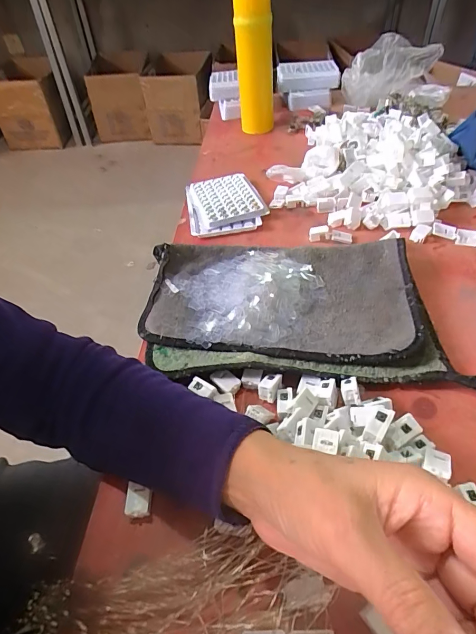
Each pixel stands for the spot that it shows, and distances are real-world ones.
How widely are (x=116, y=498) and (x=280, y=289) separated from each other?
9.79 inches

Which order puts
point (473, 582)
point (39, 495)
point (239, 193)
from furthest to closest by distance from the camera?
1. point (239, 193)
2. point (39, 495)
3. point (473, 582)

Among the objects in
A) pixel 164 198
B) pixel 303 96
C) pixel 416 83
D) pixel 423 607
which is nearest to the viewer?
pixel 423 607

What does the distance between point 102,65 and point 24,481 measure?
2.247 meters

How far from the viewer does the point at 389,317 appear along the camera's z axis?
0.401 m

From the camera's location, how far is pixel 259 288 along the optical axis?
1.387ft

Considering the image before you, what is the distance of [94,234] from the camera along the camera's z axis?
1.510m

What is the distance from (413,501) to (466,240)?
424 mm

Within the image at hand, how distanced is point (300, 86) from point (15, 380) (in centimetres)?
84.2

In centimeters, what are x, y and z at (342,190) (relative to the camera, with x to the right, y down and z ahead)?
(14.9, -18.0, 55.8)

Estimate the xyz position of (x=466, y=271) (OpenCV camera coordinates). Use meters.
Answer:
(0.268, -0.053, 0.460)

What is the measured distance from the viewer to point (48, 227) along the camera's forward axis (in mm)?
1601

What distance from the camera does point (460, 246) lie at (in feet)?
1.601

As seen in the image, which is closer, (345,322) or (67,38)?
(345,322)

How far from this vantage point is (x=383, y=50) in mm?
747

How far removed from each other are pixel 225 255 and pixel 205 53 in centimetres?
176.9

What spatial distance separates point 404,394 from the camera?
349 millimetres

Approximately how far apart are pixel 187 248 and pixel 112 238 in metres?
1.090

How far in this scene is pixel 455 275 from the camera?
461mm

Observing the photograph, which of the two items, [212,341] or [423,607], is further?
[212,341]

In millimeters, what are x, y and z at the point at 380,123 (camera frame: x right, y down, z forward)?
(240, -326, 662)

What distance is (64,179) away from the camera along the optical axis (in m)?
1.840

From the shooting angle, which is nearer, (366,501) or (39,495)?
(366,501)
